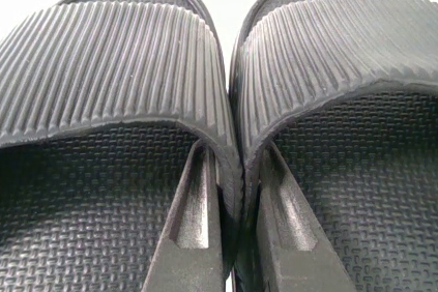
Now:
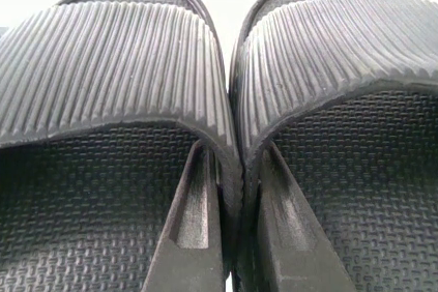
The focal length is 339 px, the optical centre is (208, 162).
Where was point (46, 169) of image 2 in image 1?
on the gripper
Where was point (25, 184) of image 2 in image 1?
on the gripper
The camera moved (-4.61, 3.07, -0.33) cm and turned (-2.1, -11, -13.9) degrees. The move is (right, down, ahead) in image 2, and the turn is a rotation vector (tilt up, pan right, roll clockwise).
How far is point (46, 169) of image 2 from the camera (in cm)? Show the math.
Same point in image 1: it moves with the camera, so can't triangulate
Depth by eye ~ 11.4 cm
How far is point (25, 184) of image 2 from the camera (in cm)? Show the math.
Same point in image 1: it moves with the camera, so can't triangulate
Depth by eye ~ 10.7 cm
